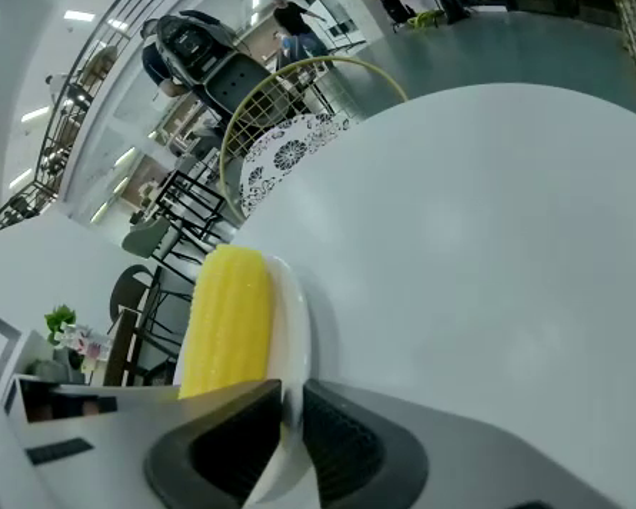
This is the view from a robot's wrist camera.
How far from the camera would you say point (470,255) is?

4 inches

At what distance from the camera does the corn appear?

5 inches

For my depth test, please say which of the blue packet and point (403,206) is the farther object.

I'd need a view that shows the blue packet, and this one doesn't.

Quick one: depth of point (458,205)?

5 inches

